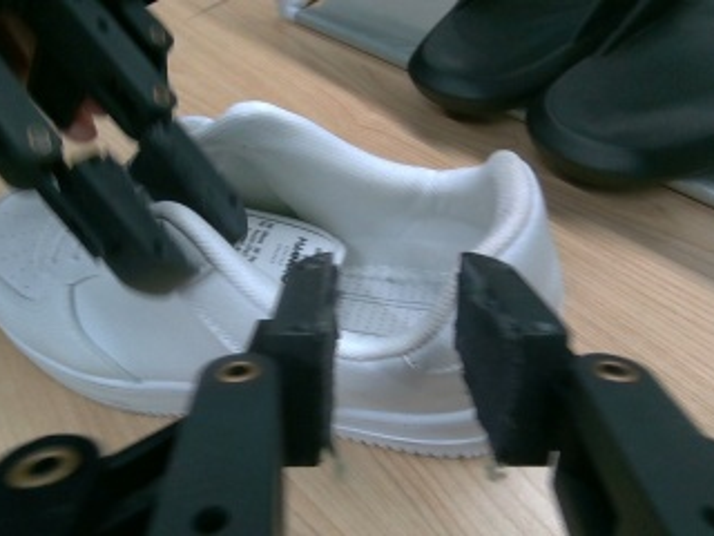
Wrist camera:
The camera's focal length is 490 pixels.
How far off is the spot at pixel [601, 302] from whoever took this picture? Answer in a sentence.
The spot at pixel [601, 302] lies at roughly 21.0 cm from the camera.

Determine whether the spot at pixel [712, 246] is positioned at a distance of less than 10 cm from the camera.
No.

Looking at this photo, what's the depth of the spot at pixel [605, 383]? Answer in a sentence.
The picture puts the spot at pixel [605, 383] at a depth of 6.8 cm.

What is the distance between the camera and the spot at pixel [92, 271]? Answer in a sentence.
The estimated depth of the spot at pixel [92, 271] from the camera is 18.7 cm.

